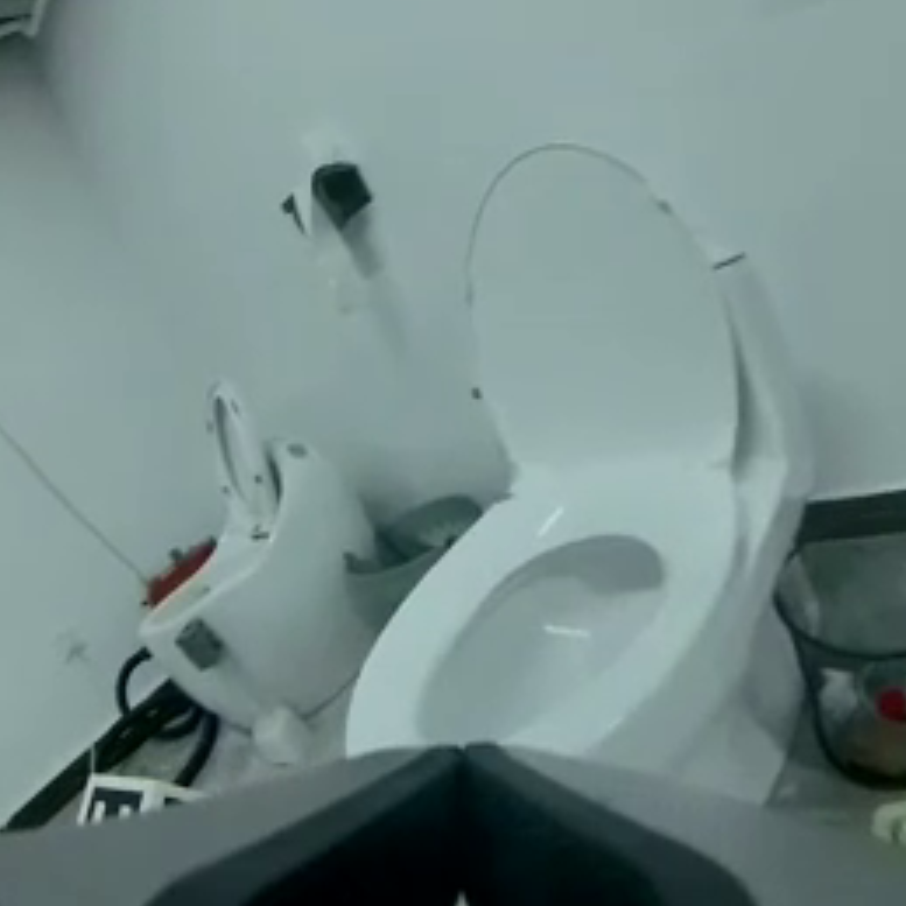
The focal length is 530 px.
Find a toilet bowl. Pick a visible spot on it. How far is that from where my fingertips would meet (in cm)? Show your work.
Where the fingertips would meet: at (428, 736), depth ≈ 10.7 cm
Toilet bowl: at (267, 631), depth ≈ 116.0 cm
Ahead = object depth − fingertip depth = 116.0 − 10.7 = 105.3 cm
Right of the fingertips ≈ -44.2 cm
Down from the fingertips ≈ 27.9 cm
Total distance = √(ahead² + right² + down²) = √(105.3² + (-44.2)² + 27.9²) = 117.6 cm
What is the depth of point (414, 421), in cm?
140.1
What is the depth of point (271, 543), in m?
1.184
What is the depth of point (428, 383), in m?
1.308
